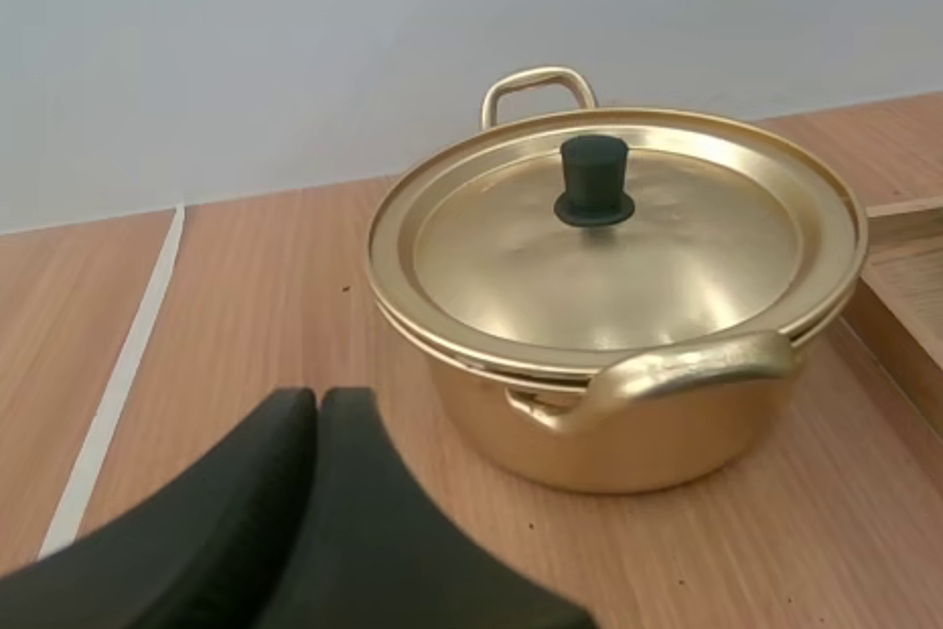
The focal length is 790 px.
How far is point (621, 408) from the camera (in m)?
0.197
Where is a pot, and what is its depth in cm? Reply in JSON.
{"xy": [617, 283], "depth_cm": 24.9}
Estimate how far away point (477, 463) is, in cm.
29.3
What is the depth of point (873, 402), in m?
0.289
